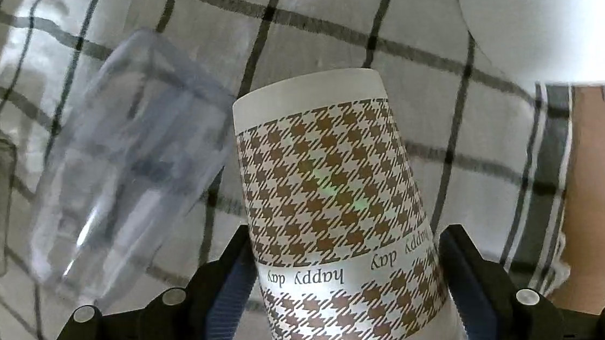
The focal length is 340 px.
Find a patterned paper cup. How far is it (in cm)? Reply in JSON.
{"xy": [340, 222], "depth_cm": 7.9}
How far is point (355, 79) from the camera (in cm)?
9.2
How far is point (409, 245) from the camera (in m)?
0.084
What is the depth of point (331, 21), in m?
0.177
